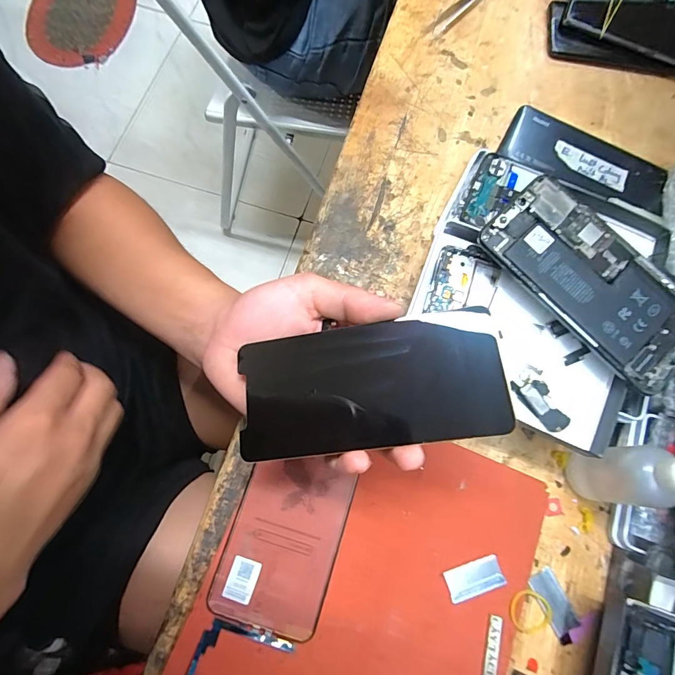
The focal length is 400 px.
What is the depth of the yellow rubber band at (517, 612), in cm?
26.7
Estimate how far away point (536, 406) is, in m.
0.264
